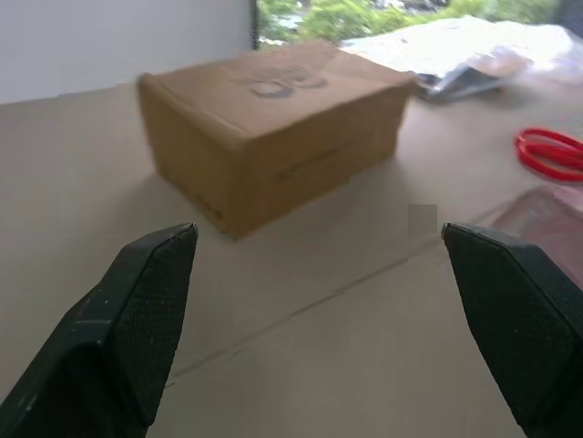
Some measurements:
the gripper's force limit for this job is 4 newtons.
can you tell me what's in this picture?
a brown cardboard box sits on a pale surface between two dark gripper fingers, with a red looped item, some clear plastic and greenery outside in the background.

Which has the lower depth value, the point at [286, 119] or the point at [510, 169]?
point at [286, 119]

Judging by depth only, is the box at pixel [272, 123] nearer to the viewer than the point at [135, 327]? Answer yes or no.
No.

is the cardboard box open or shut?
it's shut

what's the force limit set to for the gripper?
4 newtons

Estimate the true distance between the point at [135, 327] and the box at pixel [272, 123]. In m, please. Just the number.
0.200

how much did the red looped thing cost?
can't tell from the photo

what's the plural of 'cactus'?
cacti or cactuses

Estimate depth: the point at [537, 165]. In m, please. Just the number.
0.360

